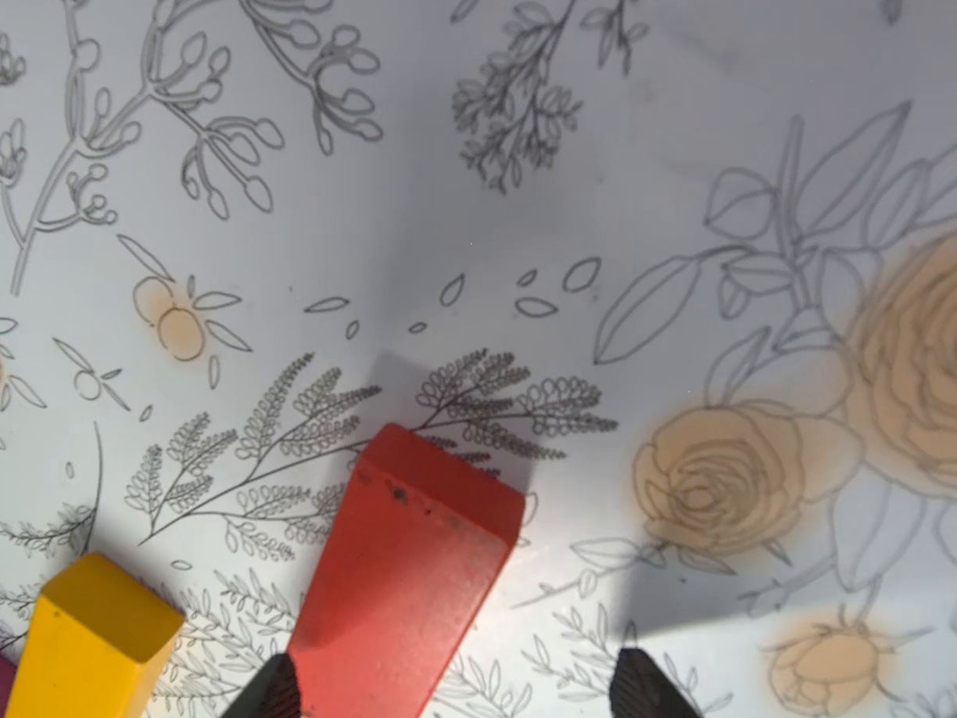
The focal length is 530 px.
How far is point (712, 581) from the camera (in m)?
0.09
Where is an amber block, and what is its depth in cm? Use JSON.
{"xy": [87, 664], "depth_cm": 12.1}
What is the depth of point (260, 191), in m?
0.09
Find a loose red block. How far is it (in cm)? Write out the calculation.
Position in the image: (407, 583)
Endpoints: (320, 557), (465, 634)
Apparent span = √((465 - 320)² + (634 - 557)²) = 164 px
True span ≈ 2.9 cm
Distance from the camera = focal length · true span / apparent span = 530 · 2.9 / 164 = 9.4 cm
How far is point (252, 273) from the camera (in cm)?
9.9
